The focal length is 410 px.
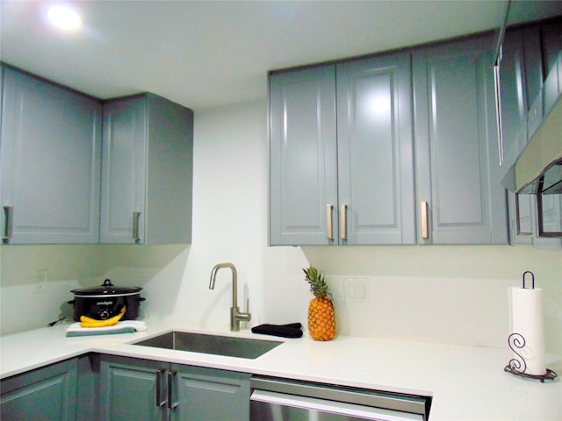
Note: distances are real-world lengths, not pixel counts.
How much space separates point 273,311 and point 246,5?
5.27 ft

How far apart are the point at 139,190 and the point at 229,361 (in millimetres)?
1167

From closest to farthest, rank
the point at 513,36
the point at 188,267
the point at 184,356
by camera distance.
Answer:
1. the point at 513,36
2. the point at 184,356
3. the point at 188,267

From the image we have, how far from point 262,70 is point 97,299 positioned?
1.63m

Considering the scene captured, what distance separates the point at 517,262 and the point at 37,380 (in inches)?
86.7

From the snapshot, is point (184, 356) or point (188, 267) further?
point (188, 267)

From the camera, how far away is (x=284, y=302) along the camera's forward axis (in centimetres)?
235

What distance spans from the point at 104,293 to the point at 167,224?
54 centimetres

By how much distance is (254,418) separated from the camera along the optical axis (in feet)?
5.43

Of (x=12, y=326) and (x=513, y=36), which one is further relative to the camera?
(x=12, y=326)

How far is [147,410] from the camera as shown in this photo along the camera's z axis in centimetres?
189

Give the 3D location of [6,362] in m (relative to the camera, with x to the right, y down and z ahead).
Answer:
(-1.18, 0.65, 1.74)

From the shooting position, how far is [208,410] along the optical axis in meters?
1.76

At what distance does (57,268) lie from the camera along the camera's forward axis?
2621 mm

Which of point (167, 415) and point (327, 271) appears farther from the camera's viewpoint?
point (327, 271)

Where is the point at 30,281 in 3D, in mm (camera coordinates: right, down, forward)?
(-1505, 424, 2436)

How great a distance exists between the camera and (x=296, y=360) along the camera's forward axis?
174cm

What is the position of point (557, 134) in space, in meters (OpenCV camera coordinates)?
(0.31, -0.08, 0.45)

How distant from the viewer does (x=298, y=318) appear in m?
2.31

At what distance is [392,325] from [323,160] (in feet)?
3.03

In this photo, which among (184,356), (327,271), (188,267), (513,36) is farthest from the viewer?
(188,267)

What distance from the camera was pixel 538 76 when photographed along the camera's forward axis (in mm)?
1062

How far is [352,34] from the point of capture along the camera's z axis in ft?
5.77
